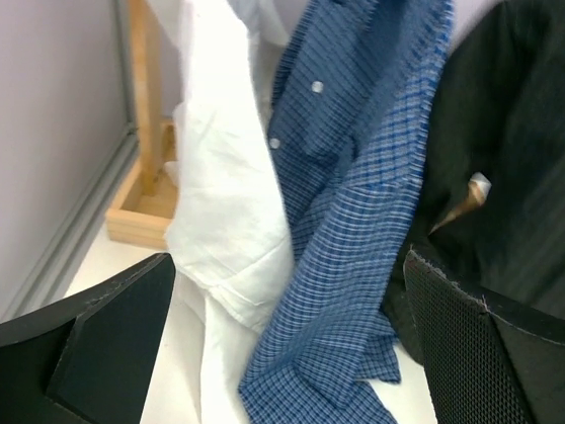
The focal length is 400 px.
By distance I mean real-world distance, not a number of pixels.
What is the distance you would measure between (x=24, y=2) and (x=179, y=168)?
0.29 metres

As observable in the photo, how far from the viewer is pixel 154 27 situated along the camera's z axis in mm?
448

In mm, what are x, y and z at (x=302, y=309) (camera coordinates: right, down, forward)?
(16, 80, 327)

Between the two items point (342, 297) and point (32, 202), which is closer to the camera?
point (342, 297)

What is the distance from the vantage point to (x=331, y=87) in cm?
43.4

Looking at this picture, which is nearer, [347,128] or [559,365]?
[559,365]

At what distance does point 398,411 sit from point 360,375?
5.8 cm

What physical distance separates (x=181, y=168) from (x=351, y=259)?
0.15 meters

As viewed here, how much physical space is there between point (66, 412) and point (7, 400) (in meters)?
0.02

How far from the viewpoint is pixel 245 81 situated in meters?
0.25

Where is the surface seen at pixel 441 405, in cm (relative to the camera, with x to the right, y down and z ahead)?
(4.6, 5.5, 11.3)

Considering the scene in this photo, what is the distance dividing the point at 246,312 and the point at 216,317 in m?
0.03

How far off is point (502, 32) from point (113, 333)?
48.9cm

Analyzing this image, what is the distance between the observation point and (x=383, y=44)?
1.198 feet

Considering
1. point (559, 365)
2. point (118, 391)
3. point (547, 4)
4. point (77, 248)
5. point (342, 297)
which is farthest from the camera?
point (77, 248)

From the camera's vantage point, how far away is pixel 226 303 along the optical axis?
1.249 feet

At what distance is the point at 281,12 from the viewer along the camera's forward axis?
61.0 centimetres

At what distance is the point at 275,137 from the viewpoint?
1.627ft

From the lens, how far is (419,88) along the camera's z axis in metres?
0.24

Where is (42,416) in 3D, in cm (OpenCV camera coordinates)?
(-4.5, 3.8, 7.3)

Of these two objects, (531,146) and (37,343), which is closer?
(37,343)

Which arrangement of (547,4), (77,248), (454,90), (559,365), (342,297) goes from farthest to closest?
(77,248)
(454,90)
(547,4)
(342,297)
(559,365)

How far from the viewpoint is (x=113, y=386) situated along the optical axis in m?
0.10
